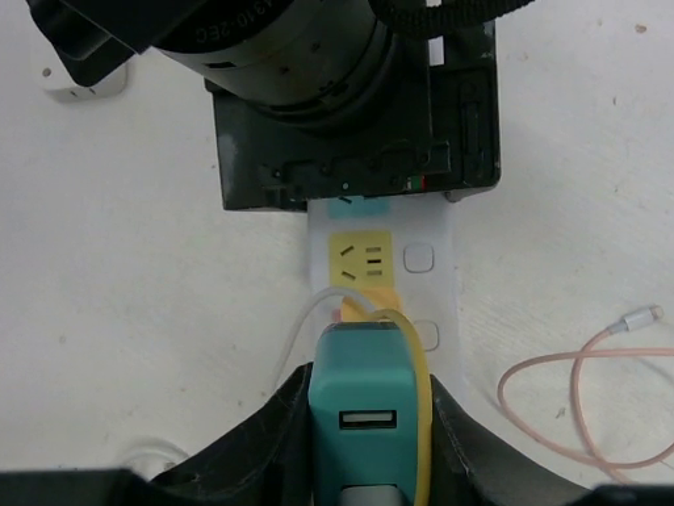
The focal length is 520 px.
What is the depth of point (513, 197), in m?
0.304
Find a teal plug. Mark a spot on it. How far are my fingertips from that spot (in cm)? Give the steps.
Where the fingertips would meet: pixel (369, 386), depth ≈ 14.9 cm
Teal plug: pixel (361, 388), depth ≈ 11.8 cm
Ahead = object depth - fingertip depth = 11.8 - 14.9 = -3.1 cm
Right of the fingertips ≈ -0.1 cm
Down from the fingertips ≈ -0.3 cm
Distance = √(ahead² + right² + down²) = √((-3.1)² + (-0.1)² + (-0.3)²) = 3.1 cm
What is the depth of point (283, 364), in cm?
30.4
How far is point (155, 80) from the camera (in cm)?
33.2
